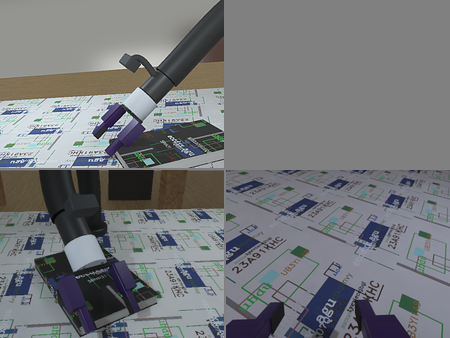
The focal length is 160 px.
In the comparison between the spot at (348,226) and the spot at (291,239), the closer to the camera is the spot at (291,239).
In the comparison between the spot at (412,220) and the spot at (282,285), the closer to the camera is the spot at (282,285).
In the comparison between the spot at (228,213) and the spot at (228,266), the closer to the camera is the spot at (228,266).
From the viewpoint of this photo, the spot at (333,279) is 219 mm away.
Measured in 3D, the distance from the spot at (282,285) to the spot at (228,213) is 220 mm.
